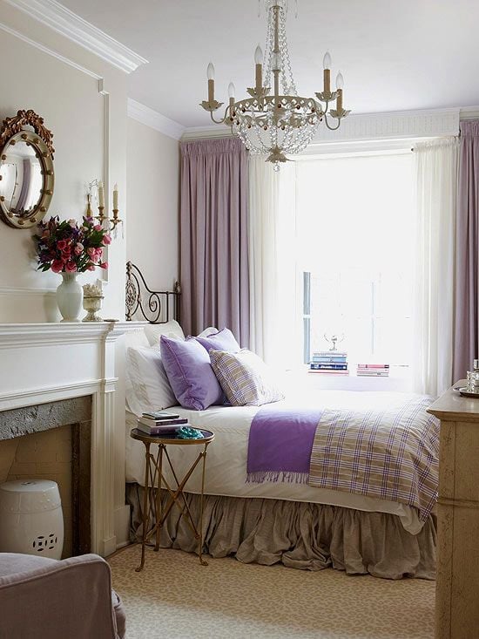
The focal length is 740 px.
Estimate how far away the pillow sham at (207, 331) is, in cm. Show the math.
Endpoints: (196, 336), (217, 328)
Actual size ≈ 15.4 cm
Size in the image = √((217 - 196)² + (336 - 328)²) = 22 px
Depth = focal length × actual size / size in the image = 740 × 15.4 / 22 = 518.0 cm
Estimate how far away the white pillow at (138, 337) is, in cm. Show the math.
Endpoints: (125, 343), (149, 343)
Actual size ≈ 15.4 cm
Size in the image = 149 - 125 = 24 px
Depth = focal length × actual size / size in the image = 740 × 15.4 / 24 = 474.8 cm
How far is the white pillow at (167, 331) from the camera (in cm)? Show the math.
Endpoints: (145, 336), (181, 327)
Actual size ≈ 26.2 cm
Size in the image = √((181 - 145)² + (336 - 327)²) = 37 px
Depth = focal length × actual size / size in the image = 740 × 26.2 / 37 = 524.0 cm
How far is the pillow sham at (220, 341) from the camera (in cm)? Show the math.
Endpoints: (196, 339), (236, 340)
Actual size ≈ 26.7 cm
Size in the image = √((236 - 196)² + (340 - 339)²) = 40 px
Depth = focal length × actual size / size in the image = 740 × 26.7 / 40 = 493.9 cm
